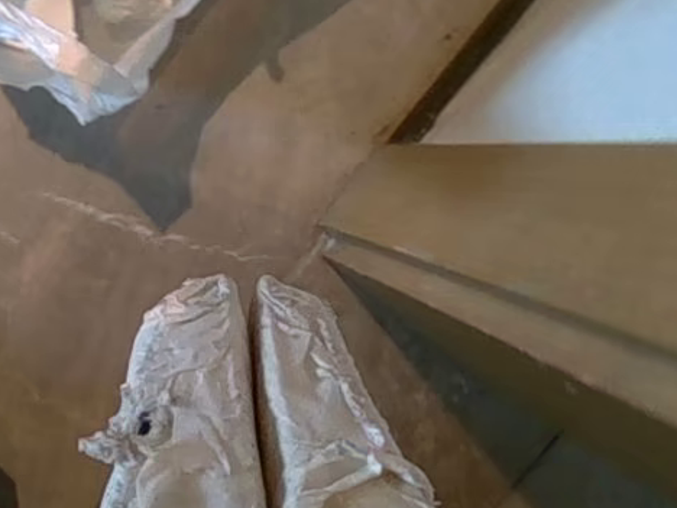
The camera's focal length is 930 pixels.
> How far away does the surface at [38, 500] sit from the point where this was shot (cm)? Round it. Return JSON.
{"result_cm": 65}
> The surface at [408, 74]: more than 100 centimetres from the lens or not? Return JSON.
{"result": false}
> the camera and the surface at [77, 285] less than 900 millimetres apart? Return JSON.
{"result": true}
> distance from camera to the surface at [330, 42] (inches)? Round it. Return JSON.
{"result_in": 27}
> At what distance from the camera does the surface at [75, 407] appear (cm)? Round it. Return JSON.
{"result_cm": 65}
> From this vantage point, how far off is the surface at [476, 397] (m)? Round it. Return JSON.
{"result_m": 0.73}
